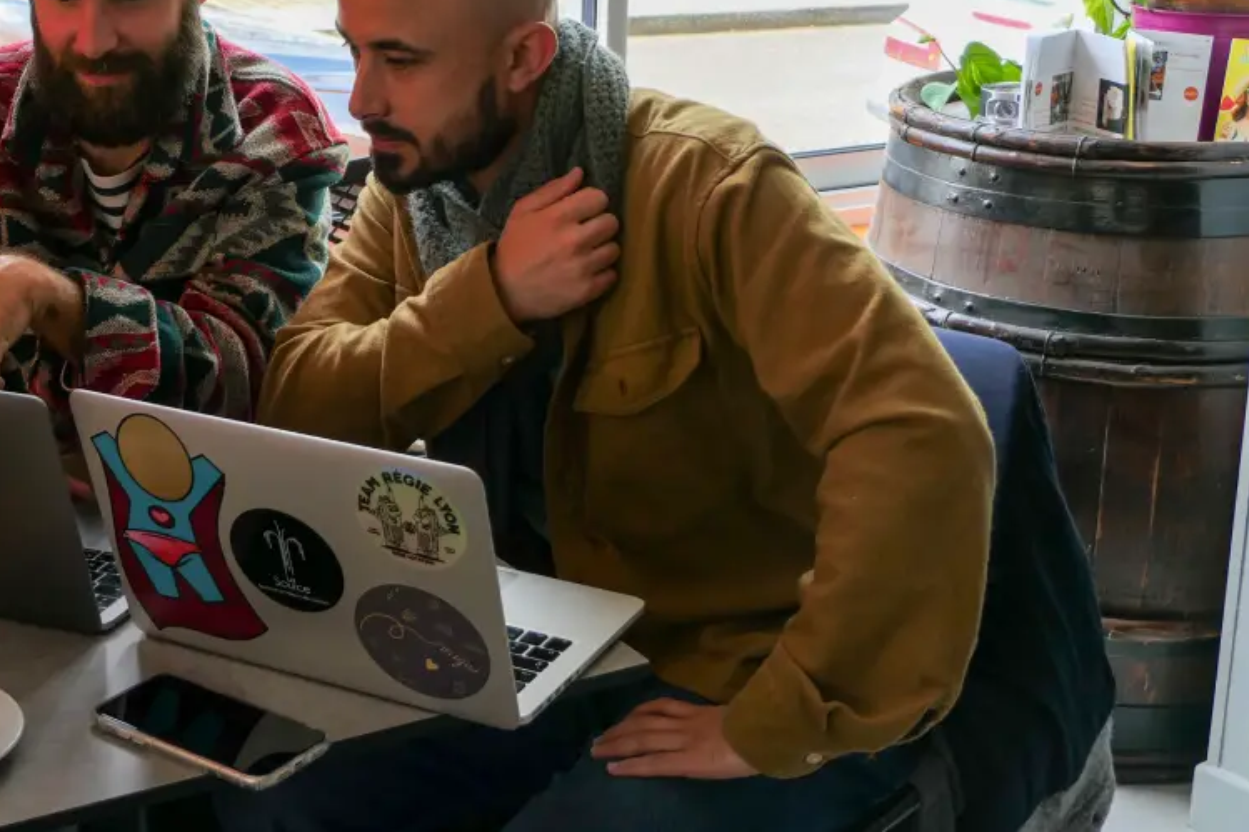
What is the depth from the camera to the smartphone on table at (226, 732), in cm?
115.8
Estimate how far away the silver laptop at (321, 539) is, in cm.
118.4
